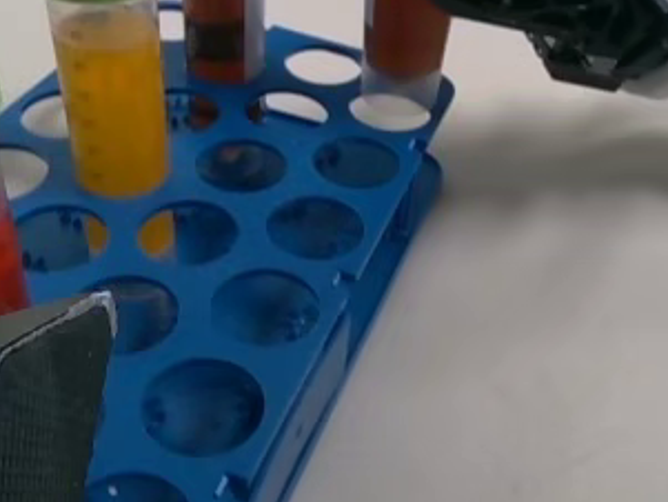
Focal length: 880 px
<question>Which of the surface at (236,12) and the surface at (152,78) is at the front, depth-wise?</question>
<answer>The surface at (152,78), I think.</answer>
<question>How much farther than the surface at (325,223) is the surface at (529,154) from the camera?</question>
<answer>3.8 inches more distance.</answer>
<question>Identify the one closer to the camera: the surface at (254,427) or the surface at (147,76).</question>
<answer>The surface at (254,427) is the nearer one.</answer>
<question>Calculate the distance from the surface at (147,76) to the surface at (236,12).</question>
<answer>~2.4 inches</answer>
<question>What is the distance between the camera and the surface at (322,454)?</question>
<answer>About 9.5 inches.</answer>
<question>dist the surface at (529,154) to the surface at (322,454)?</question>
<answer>They're about 6.6 inches apart.</answer>
